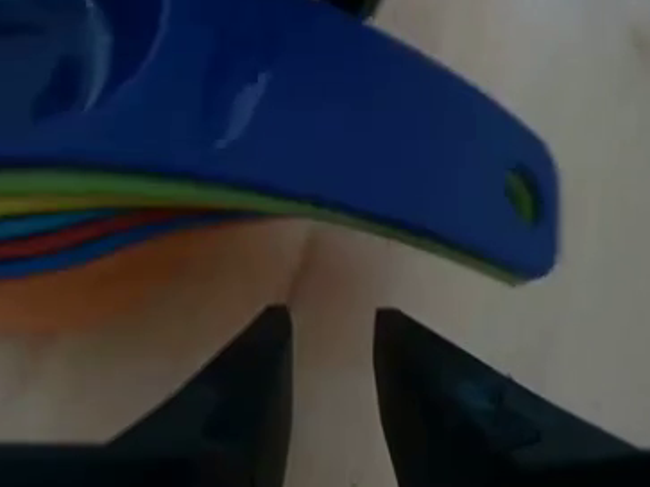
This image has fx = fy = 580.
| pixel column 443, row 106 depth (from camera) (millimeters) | 99 |
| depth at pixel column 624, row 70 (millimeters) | 219 |
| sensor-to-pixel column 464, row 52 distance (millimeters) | 200 |
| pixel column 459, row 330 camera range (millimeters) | 162 |
